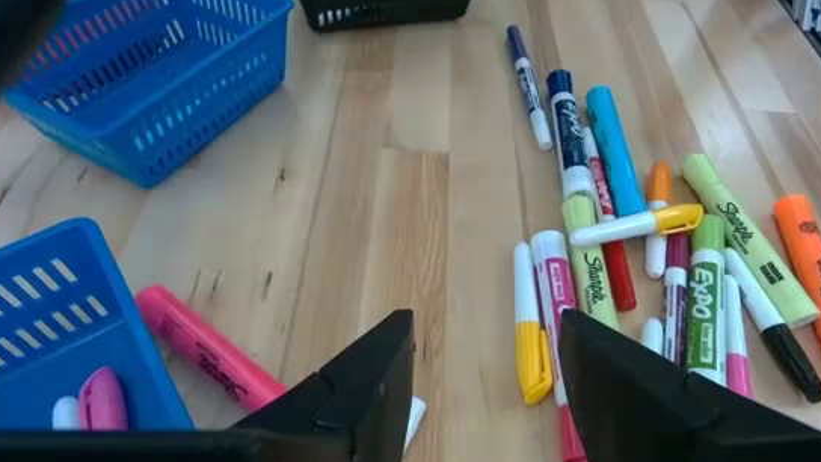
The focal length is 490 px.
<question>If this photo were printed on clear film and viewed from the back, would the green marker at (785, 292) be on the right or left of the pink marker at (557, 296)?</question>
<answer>Left.</answer>
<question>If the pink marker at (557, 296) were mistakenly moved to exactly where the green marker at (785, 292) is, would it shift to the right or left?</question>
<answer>Right.</answer>
